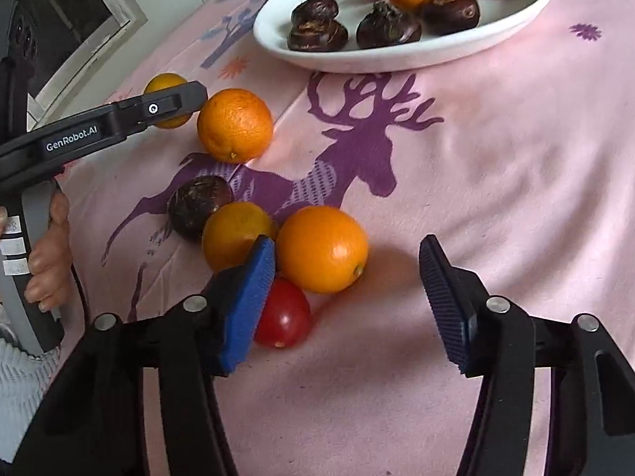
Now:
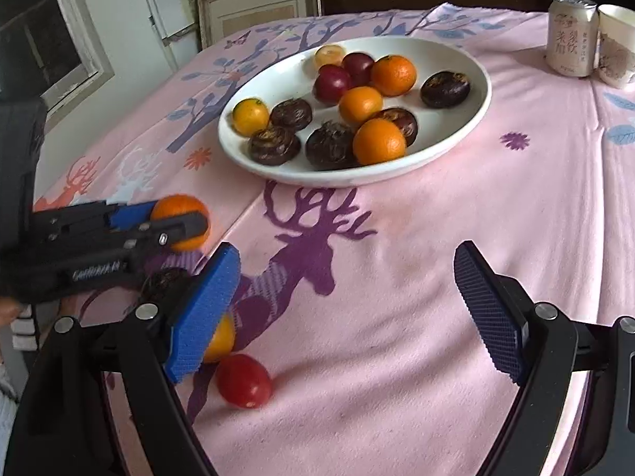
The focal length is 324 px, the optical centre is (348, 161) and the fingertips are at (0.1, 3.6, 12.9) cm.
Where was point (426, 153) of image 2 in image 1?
[493, 27]
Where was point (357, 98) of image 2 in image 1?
out of view
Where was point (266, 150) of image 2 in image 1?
[309, 39]
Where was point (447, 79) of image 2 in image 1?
out of view
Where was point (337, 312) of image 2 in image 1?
[400, 216]
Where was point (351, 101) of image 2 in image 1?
out of view
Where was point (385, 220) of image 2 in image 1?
[451, 107]
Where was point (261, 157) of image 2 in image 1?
[303, 47]
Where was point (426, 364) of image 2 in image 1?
[512, 279]
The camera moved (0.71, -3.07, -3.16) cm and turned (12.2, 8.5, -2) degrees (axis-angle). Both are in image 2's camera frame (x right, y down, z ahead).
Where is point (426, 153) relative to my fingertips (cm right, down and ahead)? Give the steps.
Same point in image 1: (493, 27)
Lens distortion: too large to triangulate
Depth ≈ 20.1 cm
Right of the camera = (x − centre x) × depth ÷ focal length = (426 − 348) × 20.1 ÷ 324 = 4.8 cm
Down from the camera = (y − centre y) × depth ÷ focal length = (153 − 161) × 20.1 ÷ 324 = -0.5 cm
From the fingertips = (right, down, depth) − fingertips = (4.8, -0.5, 20.1) − (0.1, 3.6, 12.9) = (4.7, -4.1, 7.2) cm
Is that point where the fingertips would close? no
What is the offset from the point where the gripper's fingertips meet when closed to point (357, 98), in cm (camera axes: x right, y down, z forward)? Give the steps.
Same point in image 1: out of view, so can't triangulate
Depth ≈ 26.9 cm
Right of the camera = (x − centre x) × depth ÷ focal length = (357 − 348) × 26.9 ÷ 324 = 0.7 cm
Down from the camera = (y − centre y) × depth ÷ focal length = (98 − 161) × 26.9 ÷ 324 = -5.2 cm
From the fingertips = (right, down, depth) − fingertips = (0.7, -5.2, 26.9) − (0.1, 3.6, 12.9) = (0.6, -8.8, 14.0) cm
Is that point where the fingertips would close? no
